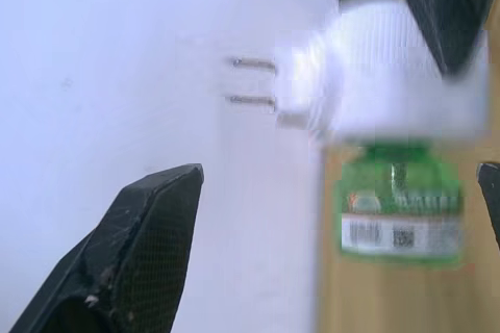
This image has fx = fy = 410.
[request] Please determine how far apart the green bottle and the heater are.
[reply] 0.038 meters.
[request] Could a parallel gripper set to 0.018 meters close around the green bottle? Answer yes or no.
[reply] No.
